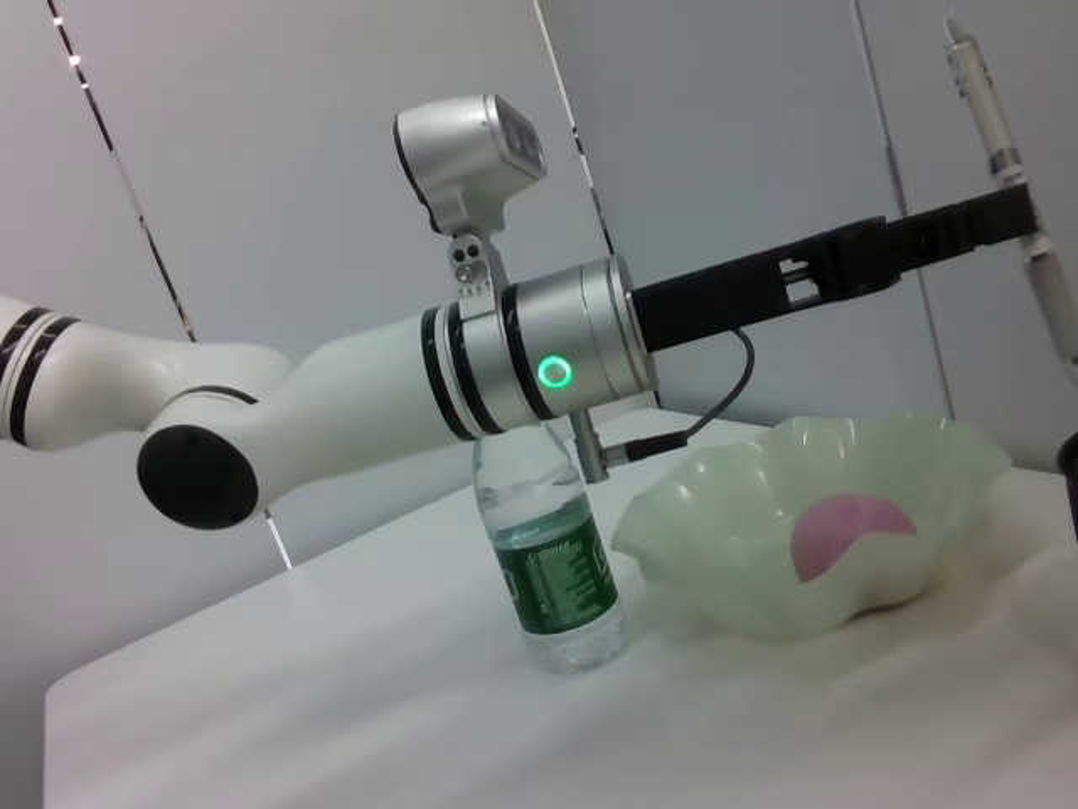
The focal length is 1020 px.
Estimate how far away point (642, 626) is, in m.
0.60
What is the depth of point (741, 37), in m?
0.72
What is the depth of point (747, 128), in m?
0.76
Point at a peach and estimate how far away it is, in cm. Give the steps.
Position in the image: (851, 536)
Edges: (791, 551), (897, 504)
Span in the image = √((897 − 791)² + (551 − 504)²) = 116 px
True span ≈ 6.0 cm
Depth = focal length × true span ÷ span in the image = 1020 × 6.0 ÷ 116 = 52.8 cm
